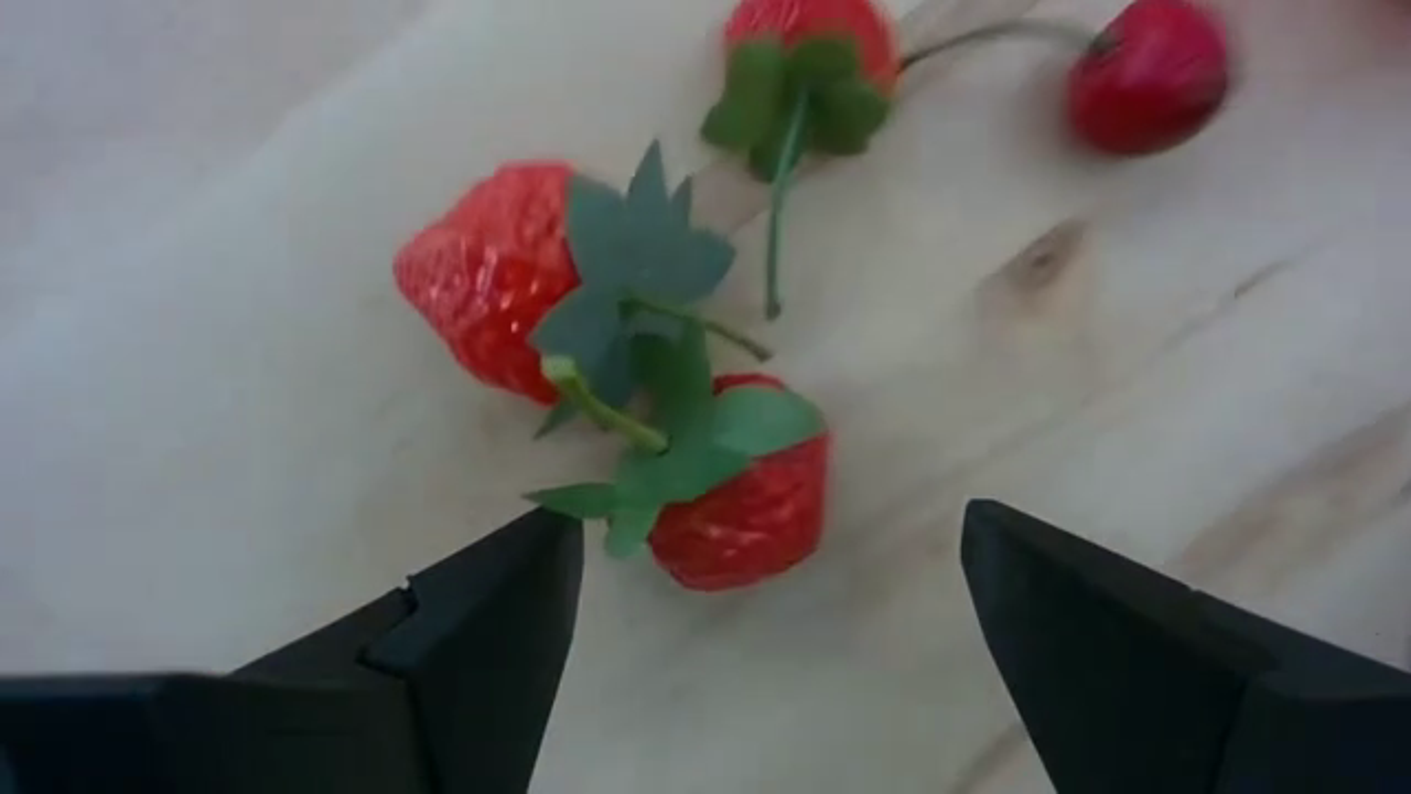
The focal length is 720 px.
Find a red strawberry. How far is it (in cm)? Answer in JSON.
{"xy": [728, 539], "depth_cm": 9.6}
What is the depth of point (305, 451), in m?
0.115
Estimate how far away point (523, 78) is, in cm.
11.2
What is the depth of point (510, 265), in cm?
8.7
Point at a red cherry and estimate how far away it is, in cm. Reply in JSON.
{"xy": [1149, 80], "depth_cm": 10.5}
